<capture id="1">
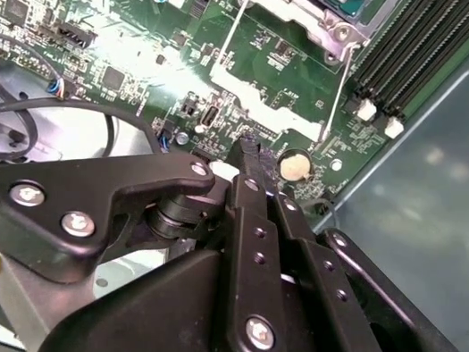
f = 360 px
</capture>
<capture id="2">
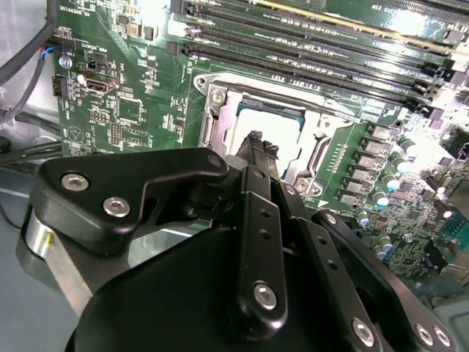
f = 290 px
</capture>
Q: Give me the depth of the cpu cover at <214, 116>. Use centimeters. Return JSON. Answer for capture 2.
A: {"value_cm": 19}
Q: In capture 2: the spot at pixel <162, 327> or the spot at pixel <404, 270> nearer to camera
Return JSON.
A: {"value": "spot at pixel <162, 327>"}
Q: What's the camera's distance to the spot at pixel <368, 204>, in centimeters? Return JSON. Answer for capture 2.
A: {"value_cm": 21}
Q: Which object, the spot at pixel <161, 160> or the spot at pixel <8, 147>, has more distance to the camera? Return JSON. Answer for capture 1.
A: {"value": "spot at pixel <8, 147>"}
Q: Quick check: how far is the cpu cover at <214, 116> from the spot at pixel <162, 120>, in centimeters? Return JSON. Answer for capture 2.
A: {"value_cm": 4}
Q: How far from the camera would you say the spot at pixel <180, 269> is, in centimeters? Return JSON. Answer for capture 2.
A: {"value_cm": 7}
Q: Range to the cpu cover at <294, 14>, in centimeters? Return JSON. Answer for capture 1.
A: {"value_cm": 18}
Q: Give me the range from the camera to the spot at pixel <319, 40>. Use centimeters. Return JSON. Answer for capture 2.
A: {"value_cm": 16}
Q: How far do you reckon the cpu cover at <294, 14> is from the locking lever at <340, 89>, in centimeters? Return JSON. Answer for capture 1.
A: {"value_cm": 5}
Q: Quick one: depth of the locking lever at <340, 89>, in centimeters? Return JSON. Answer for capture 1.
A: {"value_cm": 21}
